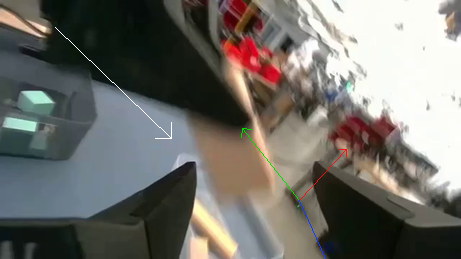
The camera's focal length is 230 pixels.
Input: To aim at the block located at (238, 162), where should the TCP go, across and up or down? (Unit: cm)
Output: Correction is 0.8 cm to the left and 0.5 cm up.
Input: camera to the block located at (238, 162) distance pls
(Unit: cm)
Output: Close to 10.6 cm.
